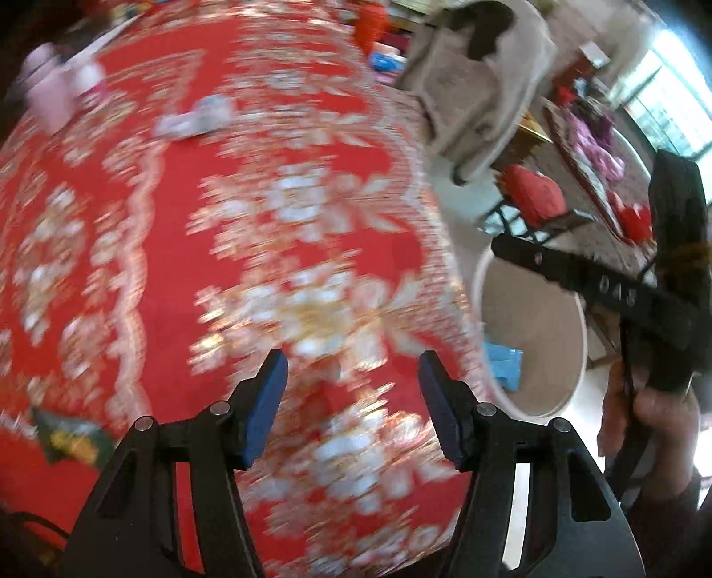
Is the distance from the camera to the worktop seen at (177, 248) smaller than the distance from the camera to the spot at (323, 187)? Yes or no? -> yes
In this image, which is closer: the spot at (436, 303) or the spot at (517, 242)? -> spot at (517, 242)
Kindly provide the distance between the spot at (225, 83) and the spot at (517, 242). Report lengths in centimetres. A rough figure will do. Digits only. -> 36
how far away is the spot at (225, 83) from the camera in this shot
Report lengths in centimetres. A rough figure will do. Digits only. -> 24
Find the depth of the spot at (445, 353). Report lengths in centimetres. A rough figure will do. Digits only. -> 20
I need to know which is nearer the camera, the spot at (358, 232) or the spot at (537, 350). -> spot at (358, 232)
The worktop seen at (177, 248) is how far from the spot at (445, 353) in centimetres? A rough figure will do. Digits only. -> 22
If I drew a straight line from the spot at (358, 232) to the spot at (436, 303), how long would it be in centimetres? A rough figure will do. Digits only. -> 8
